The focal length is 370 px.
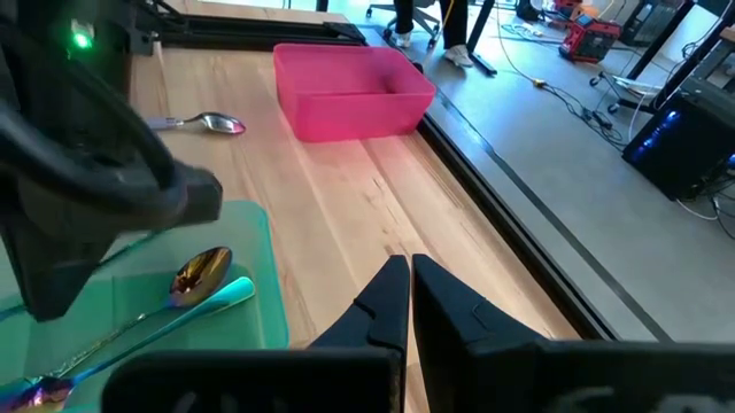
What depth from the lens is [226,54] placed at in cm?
54.5

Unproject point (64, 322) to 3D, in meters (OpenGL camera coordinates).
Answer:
(-0.208, -0.078, -0.246)

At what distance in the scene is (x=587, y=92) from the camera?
3217 mm

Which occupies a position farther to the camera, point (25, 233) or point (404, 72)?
point (404, 72)

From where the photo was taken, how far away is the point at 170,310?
268 mm

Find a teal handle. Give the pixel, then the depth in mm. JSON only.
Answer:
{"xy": [173, 326], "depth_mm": 260}

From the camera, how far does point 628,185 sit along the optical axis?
7.569 feet

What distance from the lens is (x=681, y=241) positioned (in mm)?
2005

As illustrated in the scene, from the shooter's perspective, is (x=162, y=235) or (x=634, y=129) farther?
(x=634, y=129)

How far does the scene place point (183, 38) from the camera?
526mm

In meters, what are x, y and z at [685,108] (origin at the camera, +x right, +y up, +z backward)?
(1.875, 0.591, -2.219)

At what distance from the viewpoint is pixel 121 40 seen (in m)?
0.162

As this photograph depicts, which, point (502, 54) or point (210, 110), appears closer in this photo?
point (210, 110)

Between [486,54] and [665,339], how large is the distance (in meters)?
2.616

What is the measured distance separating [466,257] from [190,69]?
43.2cm

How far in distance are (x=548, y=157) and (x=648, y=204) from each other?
63.8cm

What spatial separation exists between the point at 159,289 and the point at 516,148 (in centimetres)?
228.9

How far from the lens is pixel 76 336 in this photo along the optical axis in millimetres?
243
